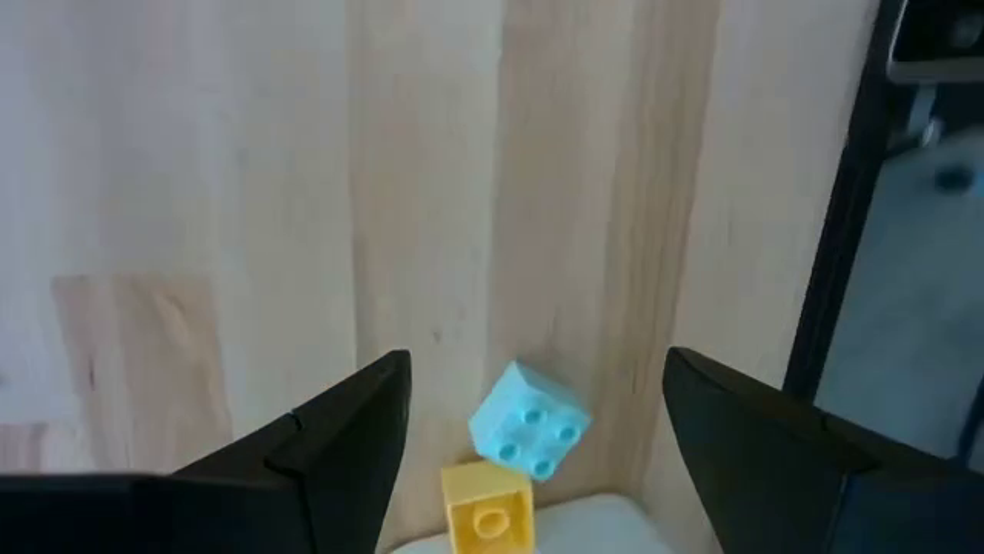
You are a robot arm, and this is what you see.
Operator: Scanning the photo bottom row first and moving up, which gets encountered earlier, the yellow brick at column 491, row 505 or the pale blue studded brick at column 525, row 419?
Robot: The yellow brick.
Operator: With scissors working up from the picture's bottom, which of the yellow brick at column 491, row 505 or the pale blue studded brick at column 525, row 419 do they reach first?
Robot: The yellow brick.
